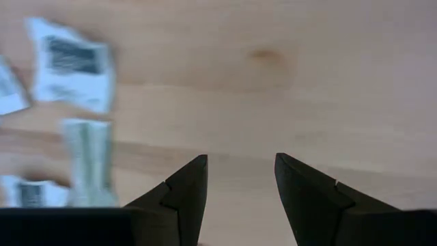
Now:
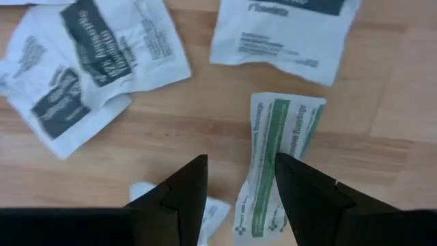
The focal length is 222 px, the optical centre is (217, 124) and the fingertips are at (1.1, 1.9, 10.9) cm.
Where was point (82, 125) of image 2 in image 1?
out of view
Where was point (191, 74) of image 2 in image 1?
[29, 105]
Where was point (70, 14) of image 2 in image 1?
out of view
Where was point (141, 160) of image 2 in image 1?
[9, 160]
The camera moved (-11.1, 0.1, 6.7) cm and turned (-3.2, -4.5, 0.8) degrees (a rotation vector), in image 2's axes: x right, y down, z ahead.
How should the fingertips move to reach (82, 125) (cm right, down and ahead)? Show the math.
Match in image 1: out of view, so can't triangulate
Depth: about 11.4 cm
Right of the camera = (x - centre x) * depth / focal length = (82 - 217) * 11.4 / 222 = -6.9 cm
Down from the camera = (y - centre y) * depth / focal length = (125 - 124) * 11.4 / 222 = 0.1 cm
Offset = (right, down, depth) - fingertips = (-6.9, 0.1, 11.4) - (1.1, 1.9, 10.9) = (-8.0, -1.8, 0.5) cm
Between the fingers? no
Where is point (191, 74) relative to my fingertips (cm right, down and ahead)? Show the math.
Match in image 1: (29, 105)
Lens distortion: small
Without the rotation = (29, 105) rotated by (3.2, 4.5, -0.8) degrees = (56, 96)
Shift in x = 56 - 191 = -135 px
Pixels from centre = 56 - 217 = -161 px
Depth = (focal length * move right - pixels from centre * move ahead) / shift = (222 * (-11.1) - (-161) * 6.7) / (-135) = (-2464.2 - (-1078.7)) / (-135) = -1385.5 / (-135) = 10.3 cm
Right of the camera = (x - centre x) * depth / focal length = (191 - 217) * 10.3 / 222 = -1.2 cm
Down from the camera = (y - centre y) * depth / focal length = (74 - 124) * 10.3 / 222 = -2.3 cm
Offset = (right, down, depth) - fingertips = (-1.2, -2.3, 10.3) - (1.1, 1.9, 10.9) = (-2.3, -4.2, -0.6) cm
Between the fingers? no
